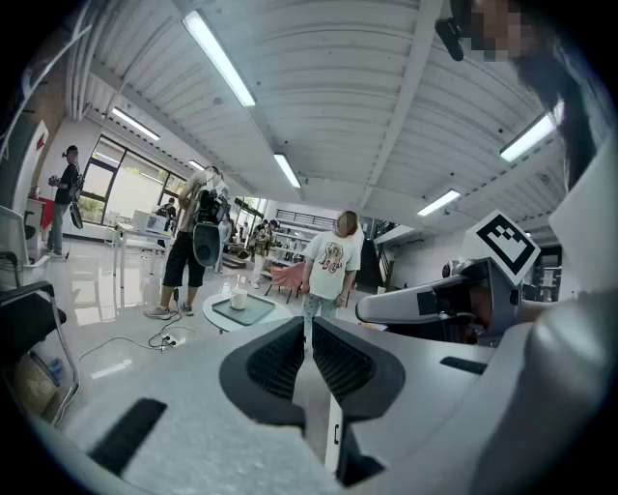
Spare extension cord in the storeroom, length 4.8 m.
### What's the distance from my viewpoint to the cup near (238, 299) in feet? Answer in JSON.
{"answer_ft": 2.2}

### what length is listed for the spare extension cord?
4.8 m

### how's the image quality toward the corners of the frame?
The corners go black from the fisheye lens vignetting.

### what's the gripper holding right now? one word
Nothing

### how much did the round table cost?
Can't tell from a photo.

